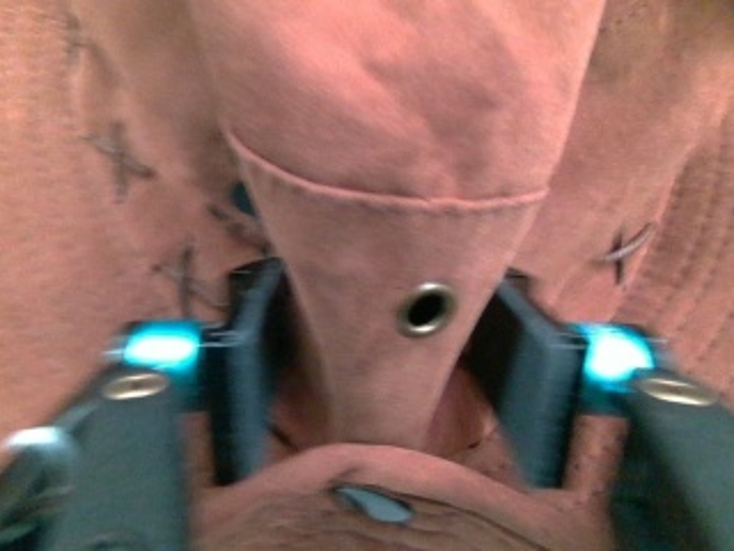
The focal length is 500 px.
Which sits in front relative to the camera, the surface at x=659, y=253 or the surface at x=129, y=235?
=> the surface at x=129, y=235
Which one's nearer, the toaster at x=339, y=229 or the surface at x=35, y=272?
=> There isn't a toaster in this view.
Tell me which of the surface at x=1, y=184 and the surface at x=324, y=322 sits nearer to the lens.
=> the surface at x=324, y=322
What depth does the camera see the brown hat at x=379, y=173 at?
=> 63 millimetres
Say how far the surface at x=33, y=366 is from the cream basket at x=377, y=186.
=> I can't spot any cream basket.
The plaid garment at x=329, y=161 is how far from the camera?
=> I'd need a view that shows the plaid garment, and this one doesn't.
